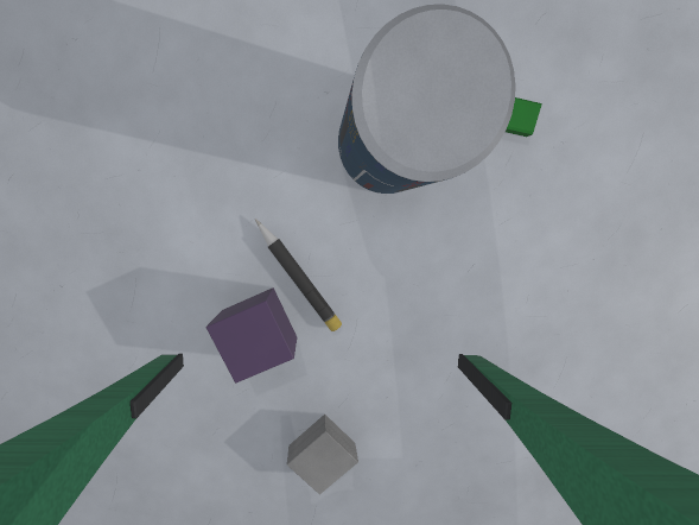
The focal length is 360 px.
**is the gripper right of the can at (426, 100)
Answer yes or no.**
No.

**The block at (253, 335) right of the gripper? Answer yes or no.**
No.

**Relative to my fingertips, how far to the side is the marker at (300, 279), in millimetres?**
Left by 15 millimetres.

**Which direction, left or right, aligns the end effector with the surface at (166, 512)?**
Left.

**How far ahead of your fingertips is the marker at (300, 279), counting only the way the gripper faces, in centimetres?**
14.6 centimetres.

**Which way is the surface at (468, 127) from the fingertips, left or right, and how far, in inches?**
Right by 2.6 inches.

